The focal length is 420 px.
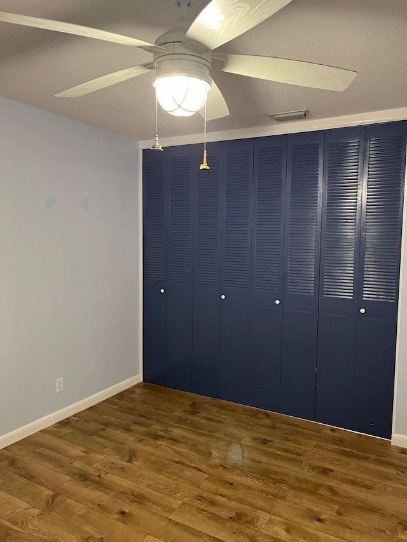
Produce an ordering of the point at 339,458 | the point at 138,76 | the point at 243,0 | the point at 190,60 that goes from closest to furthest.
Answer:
the point at 243,0 < the point at 190,60 < the point at 138,76 < the point at 339,458

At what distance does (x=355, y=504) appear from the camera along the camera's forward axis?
7.58ft

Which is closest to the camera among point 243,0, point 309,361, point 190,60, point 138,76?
point 243,0

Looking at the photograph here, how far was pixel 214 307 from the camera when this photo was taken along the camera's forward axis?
371 cm

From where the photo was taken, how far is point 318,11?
1593mm

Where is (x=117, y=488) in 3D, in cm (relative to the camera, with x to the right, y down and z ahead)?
(-49, 124, 241)

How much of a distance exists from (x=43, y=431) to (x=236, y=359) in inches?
62.7

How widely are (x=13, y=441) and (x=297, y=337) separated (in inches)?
86.0

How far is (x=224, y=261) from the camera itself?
3639mm

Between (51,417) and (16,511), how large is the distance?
1.01 m

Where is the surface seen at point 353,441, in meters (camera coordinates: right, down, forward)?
(1.07, 1.22, 3.02)

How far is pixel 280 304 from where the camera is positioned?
3.40 meters

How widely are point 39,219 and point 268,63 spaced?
2082 millimetres

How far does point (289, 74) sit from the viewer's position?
61.8 inches

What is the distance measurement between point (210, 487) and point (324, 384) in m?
1.26

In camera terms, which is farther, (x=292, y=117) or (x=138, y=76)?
(x=292, y=117)

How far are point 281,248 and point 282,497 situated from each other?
178 centimetres

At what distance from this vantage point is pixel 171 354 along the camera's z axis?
394cm

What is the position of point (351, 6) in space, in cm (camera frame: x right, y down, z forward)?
(55, -98, 156)

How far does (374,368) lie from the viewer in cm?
306

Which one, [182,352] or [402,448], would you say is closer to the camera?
[402,448]

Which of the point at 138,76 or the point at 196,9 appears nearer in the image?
the point at 196,9

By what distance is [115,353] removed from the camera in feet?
12.5
